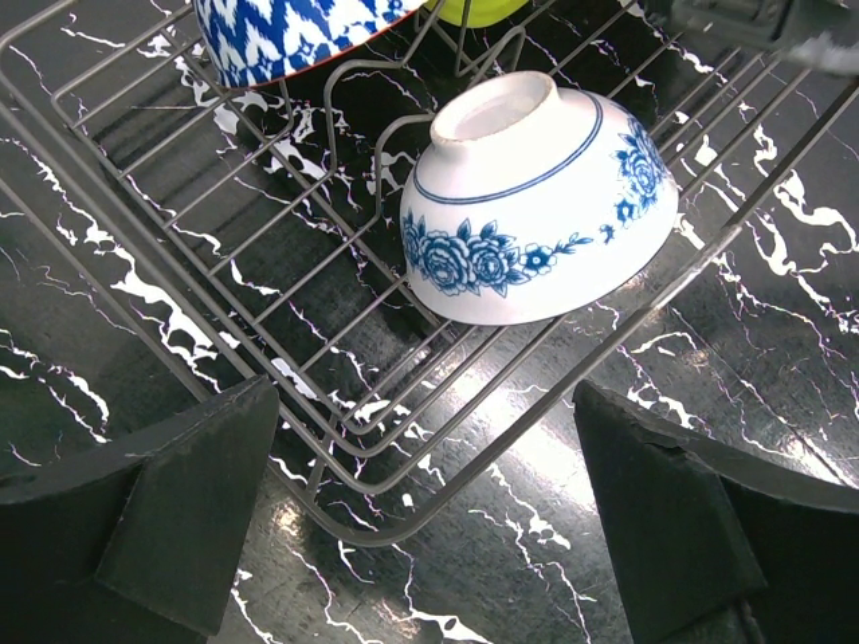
Prompt: L/R offset to the white bowl near (541, 193) from the tips?
Options: 38 millimetres to the right | 38 millimetres to the left
Response: 38 millimetres to the right

Prompt: What advance is still needed to bring the fingertips level with the flowered bowl near (261, 40)?
Options: 241 millimetres | 116 millimetres
Response: 116 millimetres

Prompt: Tell me the sideways distance I'd have to cover to line up with the flowered bowl near (261, 40).
Options: 60 millimetres to the right | 60 millimetres to the left
Response: 60 millimetres to the left

